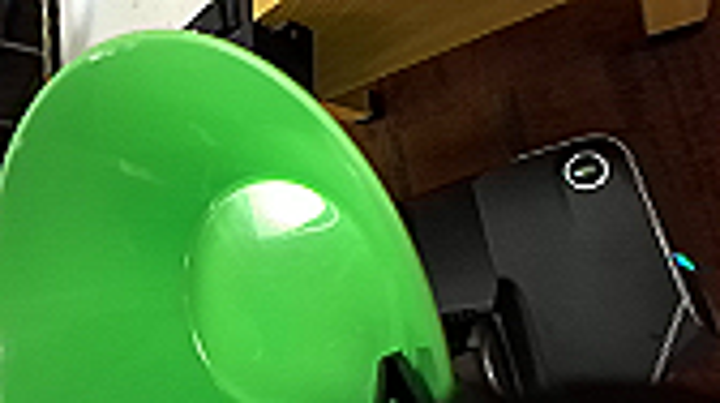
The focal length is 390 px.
What is the depth value of the surface at (623,49) (centimeters)? Round it. Write numbers in words.
=> Seventy-six centimetres.
What is the depth value of the lime bowl near (203,237) (centimeters)? Round it. Write numbers in words.
=> Nineteen centimetres.
What's the range from the camera to the surface at (426,323) (centimeters)? Round it. Write numbers in words.
=> Eleven centimetres.
Can you tell how far the surface at (225,45) is from the camera (centimeters)? Round it. Write numbers in words.
=> Thirteen centimetres.
